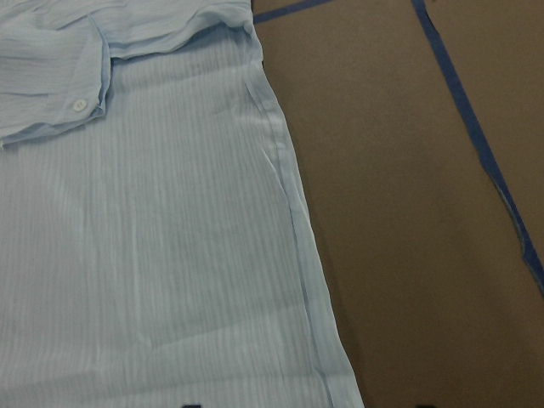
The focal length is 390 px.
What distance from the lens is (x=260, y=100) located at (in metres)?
0.319

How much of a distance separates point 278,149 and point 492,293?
6.81 inches

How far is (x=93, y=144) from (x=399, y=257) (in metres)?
0.266

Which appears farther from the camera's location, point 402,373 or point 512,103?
point 512,103

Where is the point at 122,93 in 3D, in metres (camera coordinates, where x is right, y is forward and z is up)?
(-0.135, 0.353, 0.099)

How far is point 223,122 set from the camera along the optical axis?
0.320 metres

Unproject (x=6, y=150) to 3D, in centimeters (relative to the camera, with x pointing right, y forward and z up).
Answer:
(-24.2, 35.5, 4.8)

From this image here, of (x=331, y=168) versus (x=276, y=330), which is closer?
(x=276, y=330)

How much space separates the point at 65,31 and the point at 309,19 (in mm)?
244

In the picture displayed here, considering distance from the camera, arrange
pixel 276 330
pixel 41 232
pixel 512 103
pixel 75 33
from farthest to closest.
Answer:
pixel 75 33, pixel 41 232, pixel 512 103, pixel 276 330

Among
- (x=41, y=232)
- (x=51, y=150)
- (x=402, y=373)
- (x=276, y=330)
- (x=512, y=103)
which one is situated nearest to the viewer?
(x=402, y=373)

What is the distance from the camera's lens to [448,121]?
0.283 m

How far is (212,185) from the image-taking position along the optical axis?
302mm

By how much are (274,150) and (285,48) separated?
0.323 feet

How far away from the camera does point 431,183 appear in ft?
0.887

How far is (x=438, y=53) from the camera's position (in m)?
0.304

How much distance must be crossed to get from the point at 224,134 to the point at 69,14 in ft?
0.798

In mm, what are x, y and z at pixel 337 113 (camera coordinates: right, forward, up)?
(49, 304, 69)

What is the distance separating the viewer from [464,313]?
238mm

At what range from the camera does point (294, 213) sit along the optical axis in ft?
0.920

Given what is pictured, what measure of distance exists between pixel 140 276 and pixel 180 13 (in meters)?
0.245

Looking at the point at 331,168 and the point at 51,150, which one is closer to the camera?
the point at 331,168

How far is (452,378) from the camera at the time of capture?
22.8 centimetres
